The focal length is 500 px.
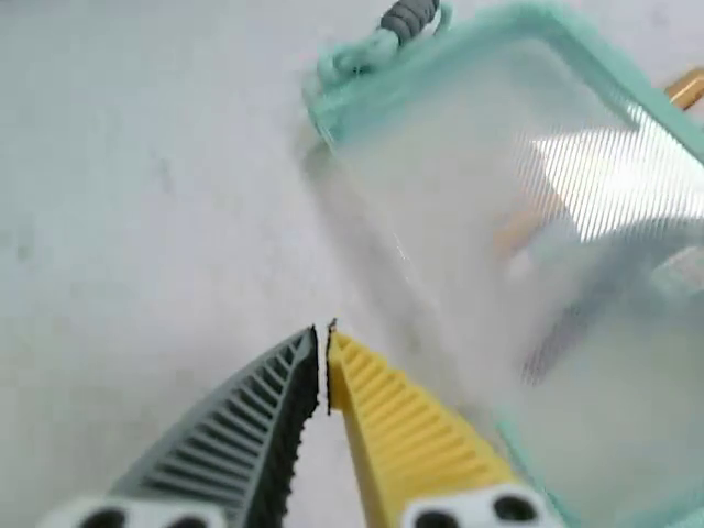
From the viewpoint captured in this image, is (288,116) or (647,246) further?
(288,116)

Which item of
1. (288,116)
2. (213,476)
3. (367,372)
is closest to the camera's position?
(213,476)

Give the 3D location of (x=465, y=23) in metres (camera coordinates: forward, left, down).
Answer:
(0.259, -0.057, -0.128)

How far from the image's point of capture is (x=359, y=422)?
0.323 ft

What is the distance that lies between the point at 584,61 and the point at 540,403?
0.163m

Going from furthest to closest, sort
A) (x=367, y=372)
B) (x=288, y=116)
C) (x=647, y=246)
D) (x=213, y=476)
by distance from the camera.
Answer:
1. (x=288, y=116)
2. (x=647, y=246)
3. (x=367, y=372)
4. (x=213, y=476)

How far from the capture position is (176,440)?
0.090 m

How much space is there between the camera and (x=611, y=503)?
178 millimetres

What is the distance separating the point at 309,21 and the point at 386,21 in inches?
2.97

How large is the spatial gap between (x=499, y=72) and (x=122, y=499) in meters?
0.251

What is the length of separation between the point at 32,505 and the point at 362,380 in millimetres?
204

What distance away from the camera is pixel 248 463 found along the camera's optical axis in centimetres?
8.7

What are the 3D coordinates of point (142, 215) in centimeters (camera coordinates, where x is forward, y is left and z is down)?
(27.2, 11.6, -3.0)

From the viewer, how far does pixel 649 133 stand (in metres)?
0.221

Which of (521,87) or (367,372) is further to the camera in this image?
(521,87)

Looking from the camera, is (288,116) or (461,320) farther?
(288,116)

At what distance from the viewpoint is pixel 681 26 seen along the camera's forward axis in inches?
9.83

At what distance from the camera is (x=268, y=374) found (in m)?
0.111

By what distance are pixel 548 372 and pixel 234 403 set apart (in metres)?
0.141

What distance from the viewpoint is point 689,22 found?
250 mm

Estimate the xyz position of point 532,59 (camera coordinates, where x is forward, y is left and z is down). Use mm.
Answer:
(254, -91, -107)

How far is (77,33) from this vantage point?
0.341 m

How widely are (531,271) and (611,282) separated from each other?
3.1 centimetres
